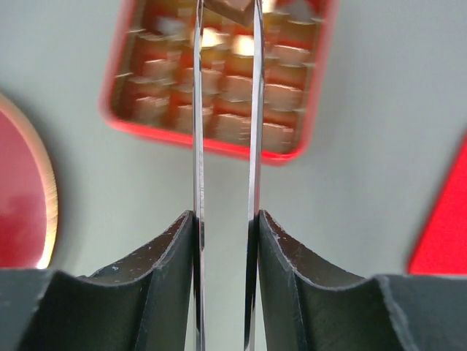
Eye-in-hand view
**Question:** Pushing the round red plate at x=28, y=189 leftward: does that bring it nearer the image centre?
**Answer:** no

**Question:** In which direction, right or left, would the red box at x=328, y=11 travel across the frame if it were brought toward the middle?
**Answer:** left

